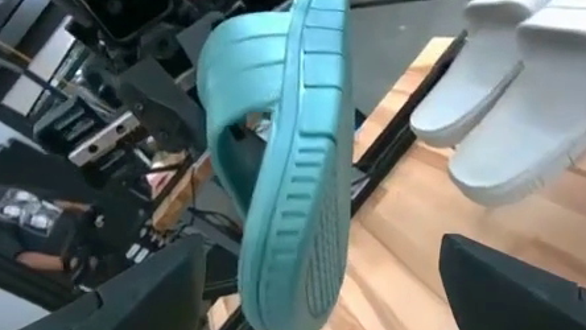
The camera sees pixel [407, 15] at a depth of 3141 millimeters.
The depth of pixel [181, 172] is 1802 millimeters.
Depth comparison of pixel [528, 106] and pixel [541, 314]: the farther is pixel [528, 106].
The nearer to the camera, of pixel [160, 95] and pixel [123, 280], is pixel [123, 280].
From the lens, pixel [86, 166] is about 259 millimeters away.
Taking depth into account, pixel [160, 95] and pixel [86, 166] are 69 millimeters apart.
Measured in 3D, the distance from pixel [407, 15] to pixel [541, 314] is 3359 millimeters.
